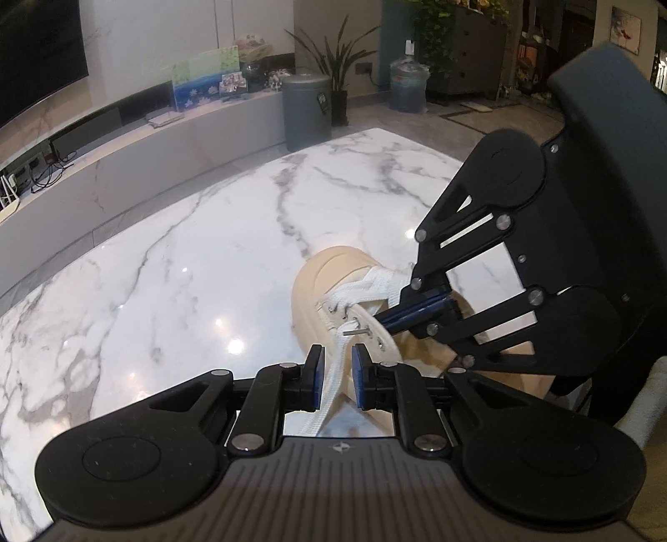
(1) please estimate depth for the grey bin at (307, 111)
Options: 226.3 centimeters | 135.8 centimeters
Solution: 135.8 centimeters
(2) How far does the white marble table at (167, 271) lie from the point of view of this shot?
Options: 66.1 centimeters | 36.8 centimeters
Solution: 36.8 centimeters
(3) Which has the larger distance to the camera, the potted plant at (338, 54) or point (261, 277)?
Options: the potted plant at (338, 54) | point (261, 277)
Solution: the potted plant at (338, 54)
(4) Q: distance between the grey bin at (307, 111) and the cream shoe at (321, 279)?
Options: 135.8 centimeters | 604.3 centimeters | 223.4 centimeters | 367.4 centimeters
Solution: 135.8 centimeters
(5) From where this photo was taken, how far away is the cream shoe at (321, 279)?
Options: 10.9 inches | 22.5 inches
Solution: 10.9 inches
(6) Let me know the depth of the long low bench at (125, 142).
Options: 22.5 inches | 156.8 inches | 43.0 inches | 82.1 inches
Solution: 43.0 inches
